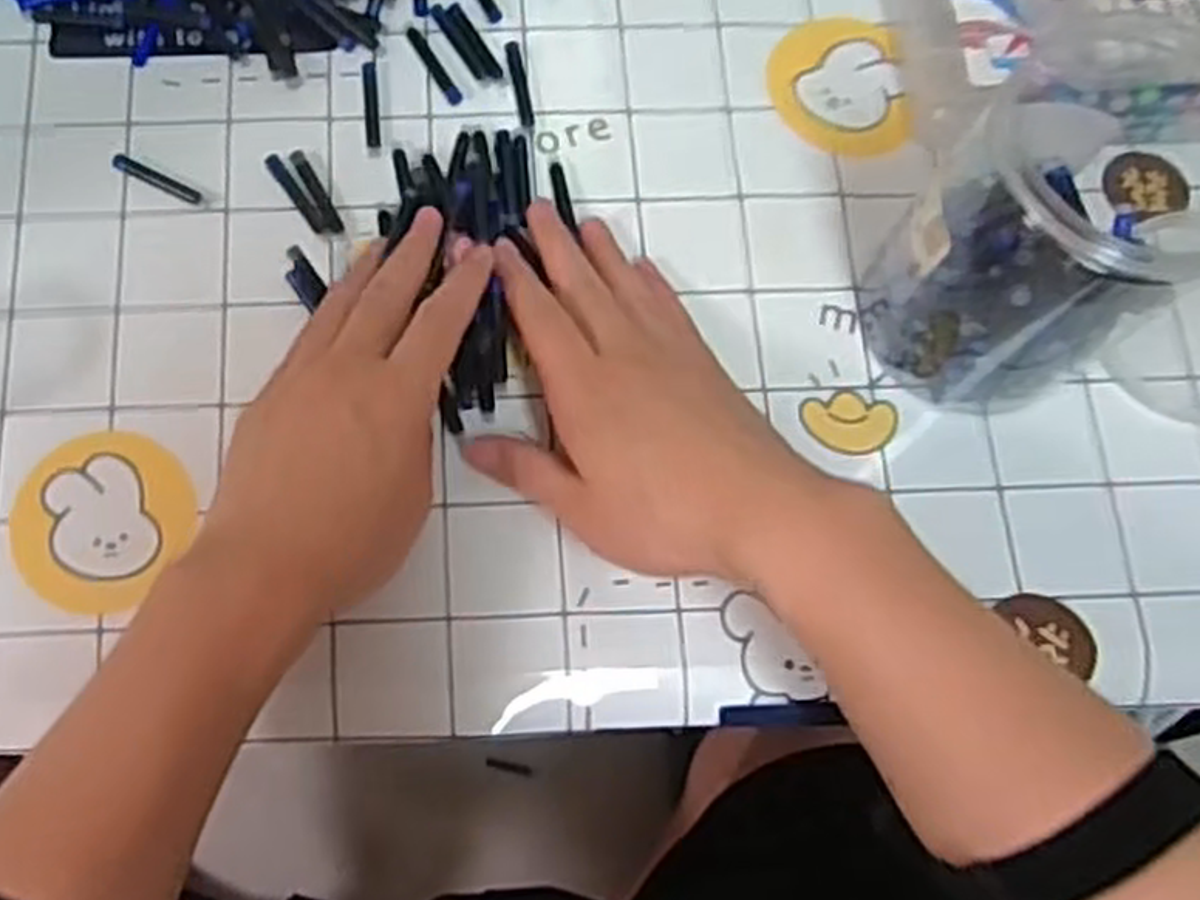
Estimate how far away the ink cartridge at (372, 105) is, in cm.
54.8
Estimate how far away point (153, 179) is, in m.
0.54
